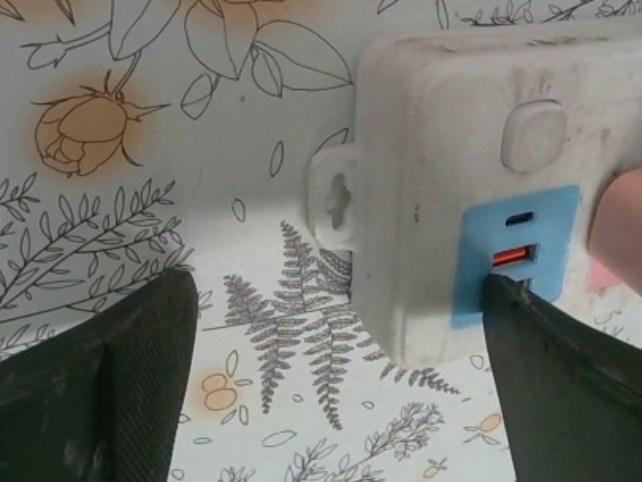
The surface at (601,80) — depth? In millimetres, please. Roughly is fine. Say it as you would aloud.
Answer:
One hundred thirty-two millimetres
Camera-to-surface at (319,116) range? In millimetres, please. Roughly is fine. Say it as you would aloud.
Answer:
One hundred forty-six millimetres
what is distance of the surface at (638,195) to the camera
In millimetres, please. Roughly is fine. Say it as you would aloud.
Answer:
One hundred forty-two millimetres
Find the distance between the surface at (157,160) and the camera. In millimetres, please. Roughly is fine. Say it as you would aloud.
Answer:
One hundred thirty-seven millimetres
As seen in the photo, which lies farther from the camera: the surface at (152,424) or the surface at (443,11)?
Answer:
The surface at (443,11)
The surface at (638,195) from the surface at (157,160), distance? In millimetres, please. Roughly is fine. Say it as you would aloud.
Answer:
One hundred ten millimetres
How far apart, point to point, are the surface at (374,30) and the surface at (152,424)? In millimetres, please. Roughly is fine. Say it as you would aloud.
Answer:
Ninety-six millimetres
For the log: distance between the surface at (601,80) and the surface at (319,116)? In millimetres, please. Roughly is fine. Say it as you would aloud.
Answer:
Sixty-four millimetres
